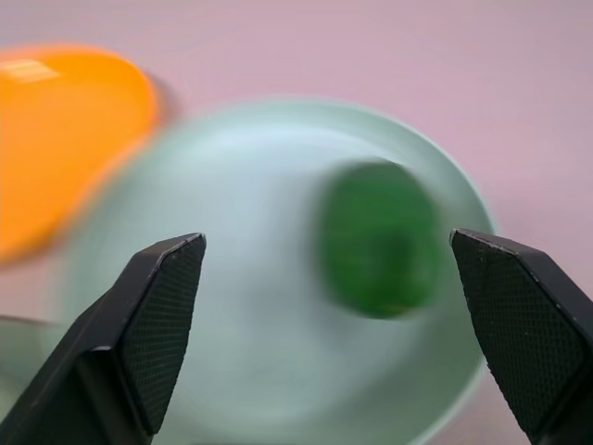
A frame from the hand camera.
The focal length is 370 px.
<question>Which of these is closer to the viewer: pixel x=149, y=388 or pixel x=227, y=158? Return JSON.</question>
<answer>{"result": "pixel x=149, y=388"}</answer>
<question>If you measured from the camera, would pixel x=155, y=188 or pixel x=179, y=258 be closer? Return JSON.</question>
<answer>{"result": "pixel x=179, y=258"}</answer>
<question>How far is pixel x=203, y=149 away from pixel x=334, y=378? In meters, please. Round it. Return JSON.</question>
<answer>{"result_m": 0.15}</answer>
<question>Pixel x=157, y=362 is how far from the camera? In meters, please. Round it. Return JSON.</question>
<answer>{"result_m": 0.07}</answer>
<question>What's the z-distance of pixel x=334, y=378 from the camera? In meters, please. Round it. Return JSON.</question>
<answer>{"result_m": 0.14}</answer>
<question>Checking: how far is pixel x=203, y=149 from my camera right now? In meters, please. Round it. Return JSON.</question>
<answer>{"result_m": 0.22}</answer>
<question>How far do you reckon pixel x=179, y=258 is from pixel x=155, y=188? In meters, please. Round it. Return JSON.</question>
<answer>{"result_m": 0.13}</answer>
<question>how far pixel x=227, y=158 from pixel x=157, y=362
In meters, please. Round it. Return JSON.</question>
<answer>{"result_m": 0.16}</answer>
